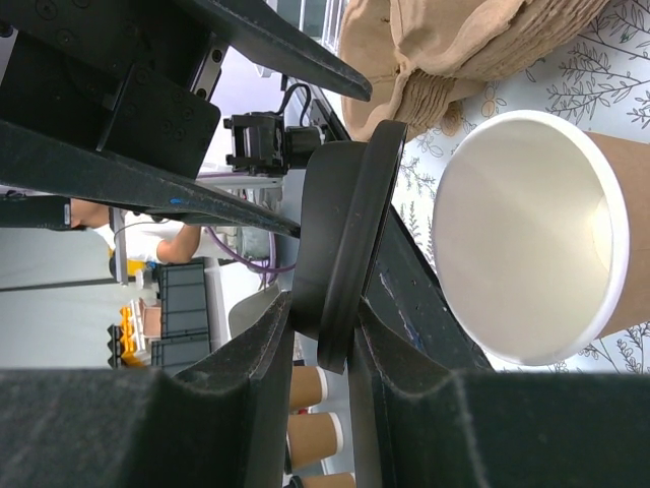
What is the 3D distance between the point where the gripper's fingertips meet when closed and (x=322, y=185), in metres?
0.050

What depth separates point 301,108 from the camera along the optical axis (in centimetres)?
71.4

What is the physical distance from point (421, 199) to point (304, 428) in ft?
1.441

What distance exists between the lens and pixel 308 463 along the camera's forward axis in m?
0.619

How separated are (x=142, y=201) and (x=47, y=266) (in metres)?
3.435

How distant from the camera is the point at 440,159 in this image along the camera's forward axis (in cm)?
32.9

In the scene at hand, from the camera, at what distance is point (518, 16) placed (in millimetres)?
153

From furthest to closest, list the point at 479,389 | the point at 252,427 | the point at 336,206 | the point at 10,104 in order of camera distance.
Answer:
the point at 10,104, the point at 336,206, the point at 252,427, the point at 479,389

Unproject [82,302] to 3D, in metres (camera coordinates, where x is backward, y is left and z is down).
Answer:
(-2.820, 1.730, 0.384)

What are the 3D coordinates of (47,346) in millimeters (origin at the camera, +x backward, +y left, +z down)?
(-2565, 1808, 634)

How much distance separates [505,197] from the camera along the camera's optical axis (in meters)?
0.182

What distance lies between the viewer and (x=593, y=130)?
202mm

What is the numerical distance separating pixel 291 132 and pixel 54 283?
9.978 feet

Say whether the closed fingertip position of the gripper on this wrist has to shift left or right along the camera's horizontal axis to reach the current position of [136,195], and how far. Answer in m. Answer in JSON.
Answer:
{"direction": "left", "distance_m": 0.069}

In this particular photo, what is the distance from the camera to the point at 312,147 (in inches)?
22.21

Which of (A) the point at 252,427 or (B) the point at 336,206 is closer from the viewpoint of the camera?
(A) the point at 252,427

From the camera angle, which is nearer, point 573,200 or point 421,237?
point 573,200

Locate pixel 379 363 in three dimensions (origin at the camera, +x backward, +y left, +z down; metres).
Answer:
(-0.082, -0.011, 0.024)

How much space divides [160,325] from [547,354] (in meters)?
2.710

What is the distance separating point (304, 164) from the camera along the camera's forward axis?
57.5 cm

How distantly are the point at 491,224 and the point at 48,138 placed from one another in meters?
0.182

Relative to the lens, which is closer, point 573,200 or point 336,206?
point 336,206

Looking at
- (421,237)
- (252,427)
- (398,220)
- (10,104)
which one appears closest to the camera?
(252,427)

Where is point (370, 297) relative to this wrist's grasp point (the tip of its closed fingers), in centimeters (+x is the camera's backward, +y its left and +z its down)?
(-33.2, -5.5, 4.0)

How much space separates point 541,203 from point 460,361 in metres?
0.176

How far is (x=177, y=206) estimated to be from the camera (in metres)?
0.151

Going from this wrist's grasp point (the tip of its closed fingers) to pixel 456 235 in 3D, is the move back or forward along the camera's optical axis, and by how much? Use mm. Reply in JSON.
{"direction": "forward", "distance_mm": 36}
